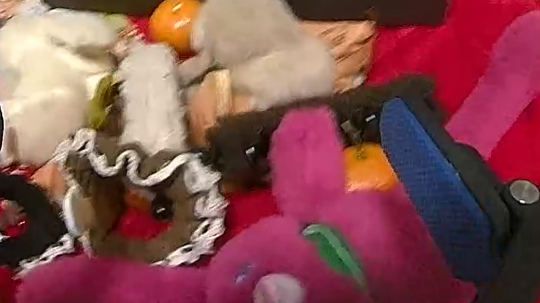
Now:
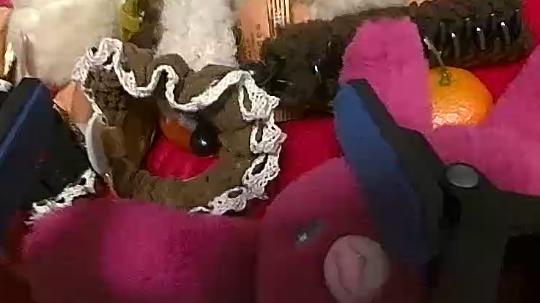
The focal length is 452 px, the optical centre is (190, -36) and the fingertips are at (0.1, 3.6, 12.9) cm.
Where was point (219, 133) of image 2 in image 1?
[173, 202]
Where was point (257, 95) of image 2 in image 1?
[201, 172]
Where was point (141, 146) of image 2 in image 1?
[110, 214]
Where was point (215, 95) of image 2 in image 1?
[167, 173]
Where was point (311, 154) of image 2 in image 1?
[250, 216]
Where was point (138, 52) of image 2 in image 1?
[107, 139]
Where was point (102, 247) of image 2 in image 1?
[79, 293]
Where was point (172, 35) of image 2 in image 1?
[133, 125]
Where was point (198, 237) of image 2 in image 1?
[158, 283]
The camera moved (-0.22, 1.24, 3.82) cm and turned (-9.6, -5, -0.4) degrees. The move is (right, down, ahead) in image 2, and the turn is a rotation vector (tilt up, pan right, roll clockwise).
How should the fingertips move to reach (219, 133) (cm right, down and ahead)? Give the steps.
In image 1: (173, 202)
Lens distortion: too large to triangulate
Estimated depth ≈ 13.3 cm
Right of the camera ≈ 0.9 cm
Down from the camera ≈ 5.2 cm
From the fingertips = (right, down, depth) - fingertips = (0.9, 5.2, 13.3) - (0.1, 3.6, 12.9) = (0.8, 1.6, 0.4) cm
Between the fingers? maybe
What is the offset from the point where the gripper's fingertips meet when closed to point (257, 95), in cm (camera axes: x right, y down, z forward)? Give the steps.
In image 1: (201, 172)
Lens distortion: too large to triangulate
Estimated depth ≈ 12.3 cm
Right of the camera ≈ 1.9 cm
Down from the camera ≈ 3.7 cm
From the fingertips = (right, down, depth) - fingertips = (1.9, 3.7, 12.3) - (0.1, 3.6, 12.9) = (1.8, 0.1, -0.6) cm
Between the fingers? yes
